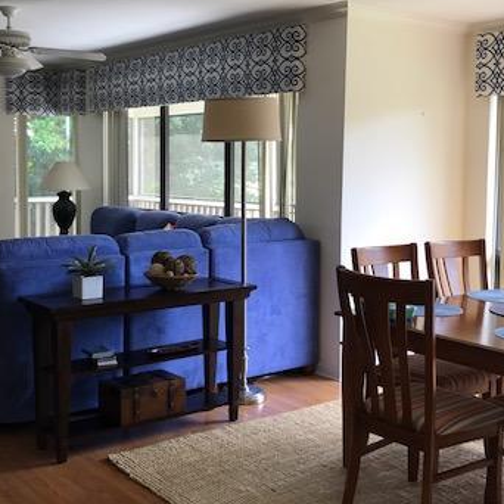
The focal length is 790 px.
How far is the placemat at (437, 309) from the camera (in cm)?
350.2
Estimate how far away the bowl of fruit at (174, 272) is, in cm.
403.1
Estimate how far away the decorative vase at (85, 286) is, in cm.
379.3
